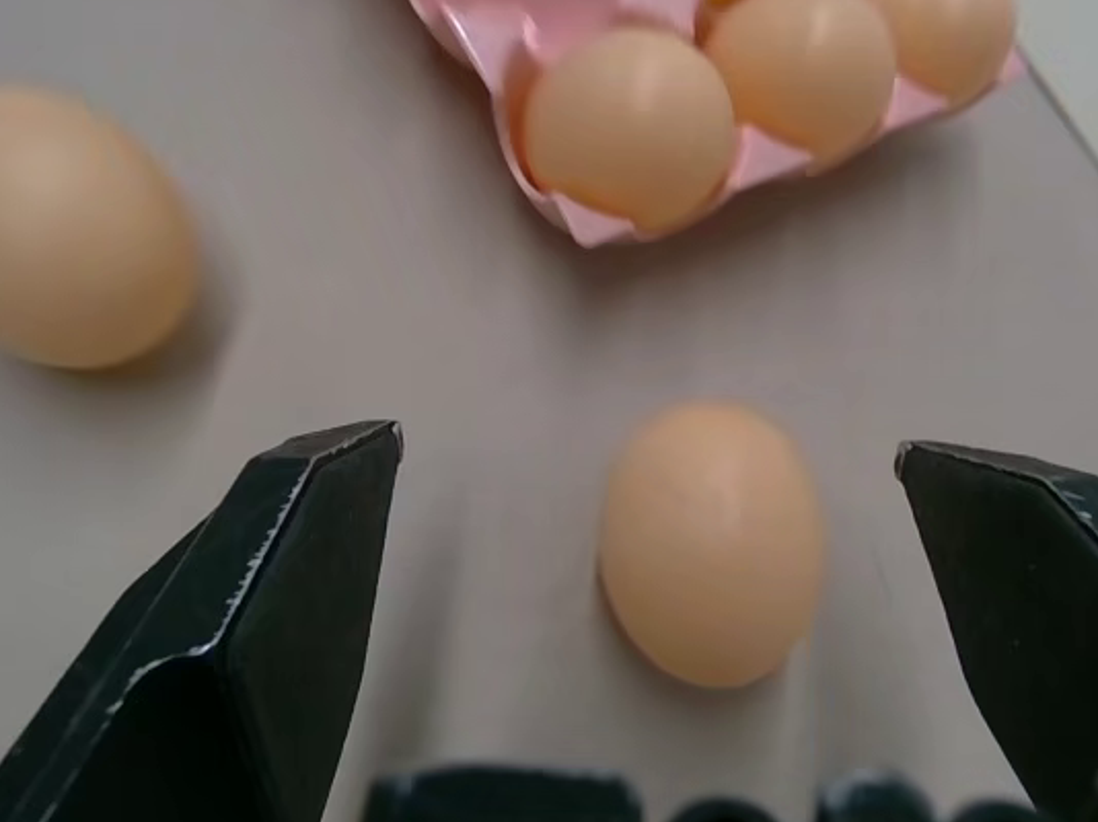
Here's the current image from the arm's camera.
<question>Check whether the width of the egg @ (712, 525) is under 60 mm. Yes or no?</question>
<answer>yes</answer>
